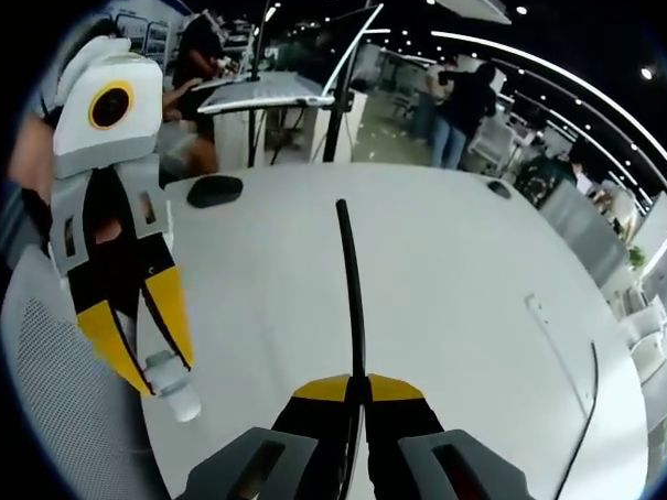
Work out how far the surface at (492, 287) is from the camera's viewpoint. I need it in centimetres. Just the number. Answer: 32.1
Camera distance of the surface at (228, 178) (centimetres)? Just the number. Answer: 35.5
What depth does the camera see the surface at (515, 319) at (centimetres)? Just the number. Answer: 28.0
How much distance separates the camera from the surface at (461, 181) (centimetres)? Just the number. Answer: 61.7
